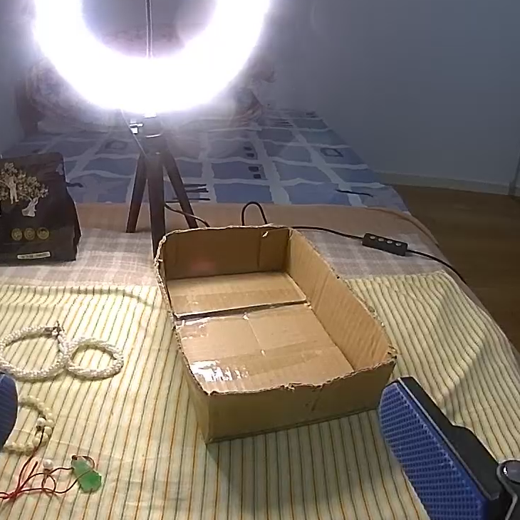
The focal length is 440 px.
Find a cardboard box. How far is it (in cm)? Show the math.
Pixel: (281, 347)
Edges: (179, 340), (360, 301)
Size in pixels = √((360 − 179)² + (340 − 301)²) = 185 px
Physical size ≈ 18.5 cm
Depth = focal length × physical size ÷ size in pixels = 440 × 18.5 ÷ 185 = 44.0 cm
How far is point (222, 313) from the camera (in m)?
0.475
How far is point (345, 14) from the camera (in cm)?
154.6
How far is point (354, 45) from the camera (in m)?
1.606
